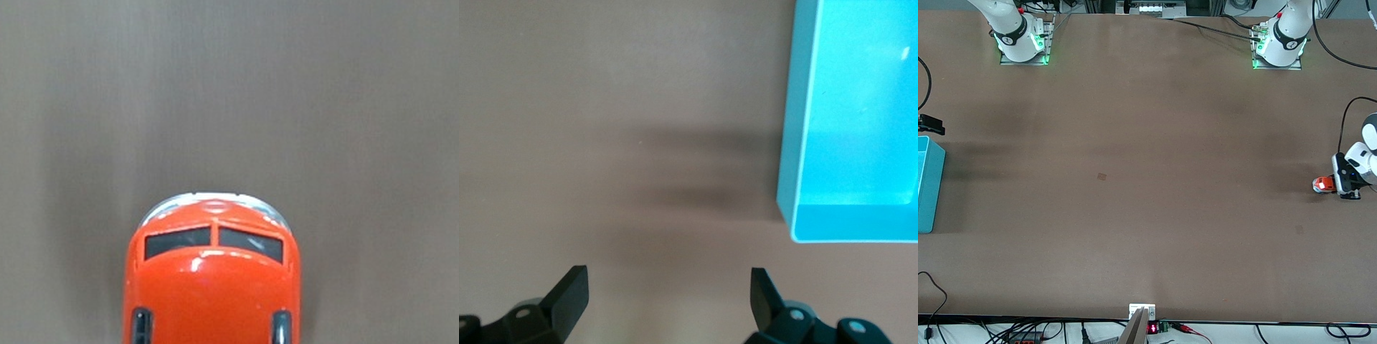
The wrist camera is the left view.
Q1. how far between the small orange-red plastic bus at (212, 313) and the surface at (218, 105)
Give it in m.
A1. 0.073 meters.

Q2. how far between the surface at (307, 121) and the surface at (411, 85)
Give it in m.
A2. 0.037 meters.

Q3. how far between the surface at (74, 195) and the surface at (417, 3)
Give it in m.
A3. 0.129 meters.

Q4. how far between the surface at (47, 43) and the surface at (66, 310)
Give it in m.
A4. 0.086 meters.

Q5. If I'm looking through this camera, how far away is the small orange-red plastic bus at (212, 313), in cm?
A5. 12.0 centimeters.

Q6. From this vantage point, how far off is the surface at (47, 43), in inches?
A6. 6.5 inches.

